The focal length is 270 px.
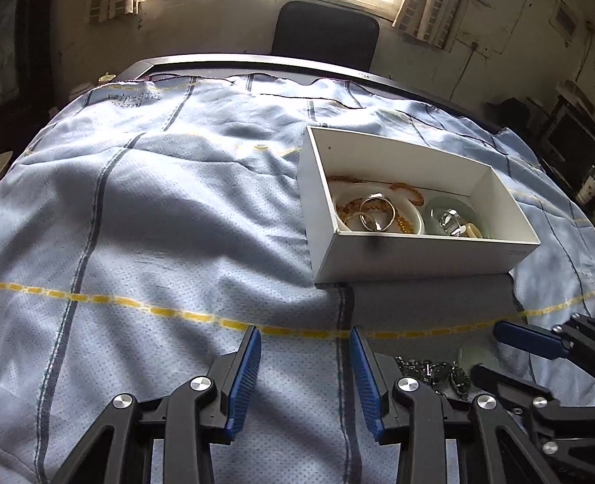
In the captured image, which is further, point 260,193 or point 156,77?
point 156,77

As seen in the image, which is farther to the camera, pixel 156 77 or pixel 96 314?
pixel 156 77

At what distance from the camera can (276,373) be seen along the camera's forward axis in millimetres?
117

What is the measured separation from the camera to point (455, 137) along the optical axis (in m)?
0.341

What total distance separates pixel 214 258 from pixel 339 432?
0.114m

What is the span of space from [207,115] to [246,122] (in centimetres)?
5.4

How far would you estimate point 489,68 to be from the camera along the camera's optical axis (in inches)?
37.18

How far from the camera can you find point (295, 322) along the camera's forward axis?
13.3 centimetres

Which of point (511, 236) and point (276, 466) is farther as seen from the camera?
point (511, 236)

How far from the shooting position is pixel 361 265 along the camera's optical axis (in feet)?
0.459

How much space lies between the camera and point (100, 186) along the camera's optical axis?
14.3cm

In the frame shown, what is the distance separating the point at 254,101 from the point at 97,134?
180 mm

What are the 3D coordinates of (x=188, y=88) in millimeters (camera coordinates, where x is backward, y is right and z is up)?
(-294, -144, 205)

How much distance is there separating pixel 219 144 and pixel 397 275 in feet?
0.541

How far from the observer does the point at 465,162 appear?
0.204 metres

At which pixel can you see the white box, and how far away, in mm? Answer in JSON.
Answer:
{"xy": [415, 257], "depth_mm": 140}

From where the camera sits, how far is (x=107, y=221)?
0.144 metres

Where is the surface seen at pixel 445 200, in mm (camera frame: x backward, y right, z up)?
(-213, 131, 40)
